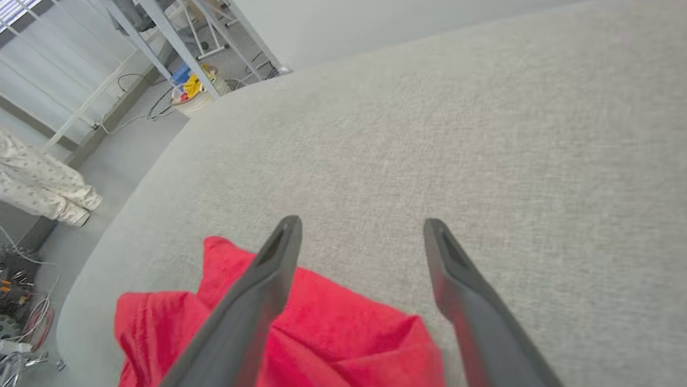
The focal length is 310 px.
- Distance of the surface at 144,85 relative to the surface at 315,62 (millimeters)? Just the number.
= 3515
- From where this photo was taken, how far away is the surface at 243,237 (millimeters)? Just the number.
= 296
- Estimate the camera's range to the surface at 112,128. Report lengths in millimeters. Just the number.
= 3346
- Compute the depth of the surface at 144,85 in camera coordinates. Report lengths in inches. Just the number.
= 134.7
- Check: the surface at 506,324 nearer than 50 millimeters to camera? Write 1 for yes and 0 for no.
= 0
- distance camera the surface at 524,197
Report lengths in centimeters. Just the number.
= 18.0
